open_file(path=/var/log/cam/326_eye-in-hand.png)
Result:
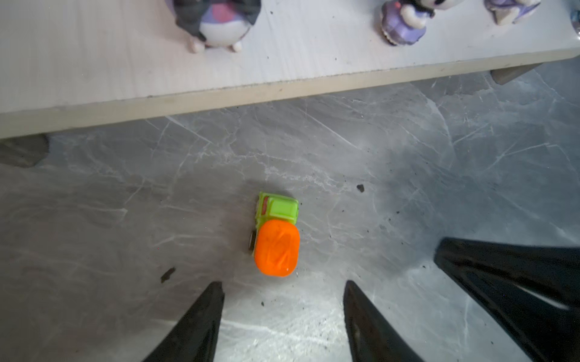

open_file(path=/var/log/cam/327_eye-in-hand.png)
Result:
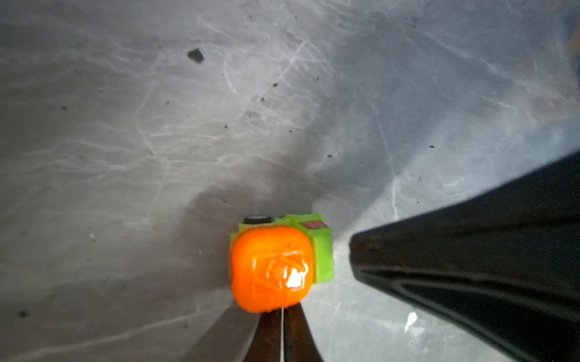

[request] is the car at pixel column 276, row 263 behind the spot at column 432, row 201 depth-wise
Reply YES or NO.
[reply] NO
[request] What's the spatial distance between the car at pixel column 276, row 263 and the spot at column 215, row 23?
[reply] 4.4 in
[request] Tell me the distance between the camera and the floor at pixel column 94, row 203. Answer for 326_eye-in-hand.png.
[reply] 5.1 in
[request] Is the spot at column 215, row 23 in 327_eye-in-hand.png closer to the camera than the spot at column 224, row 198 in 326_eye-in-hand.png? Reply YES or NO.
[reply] YES
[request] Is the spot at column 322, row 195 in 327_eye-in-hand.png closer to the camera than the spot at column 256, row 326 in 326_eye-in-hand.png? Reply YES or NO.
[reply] YES
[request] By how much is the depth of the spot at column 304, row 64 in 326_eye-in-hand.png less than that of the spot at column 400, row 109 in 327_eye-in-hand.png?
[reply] 1.3 in
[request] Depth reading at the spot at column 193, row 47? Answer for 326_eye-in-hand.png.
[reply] 3.7 in
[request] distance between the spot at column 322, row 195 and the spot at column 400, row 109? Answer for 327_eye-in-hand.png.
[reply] 3.4 in
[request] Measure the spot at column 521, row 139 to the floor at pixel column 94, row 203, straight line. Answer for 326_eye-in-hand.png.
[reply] 16.7 in
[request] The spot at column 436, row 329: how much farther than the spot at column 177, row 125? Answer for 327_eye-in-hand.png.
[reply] 1.8 in
